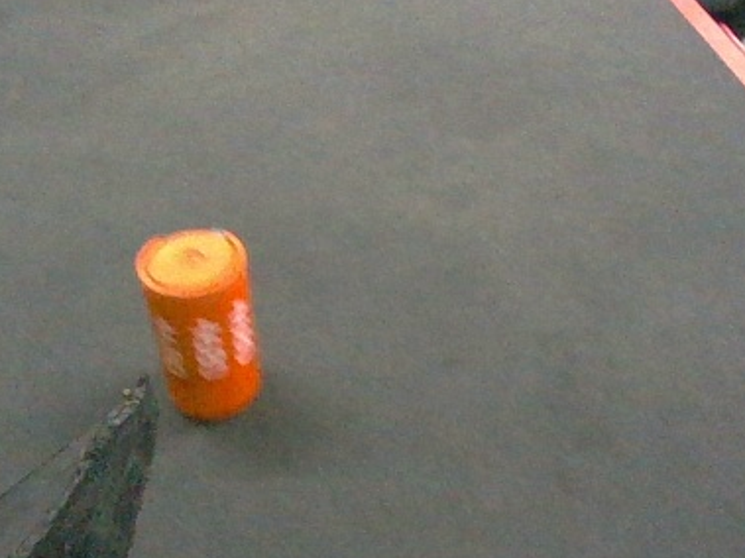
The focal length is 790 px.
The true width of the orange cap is 4.2 cm.
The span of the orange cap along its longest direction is 8.9 cm.
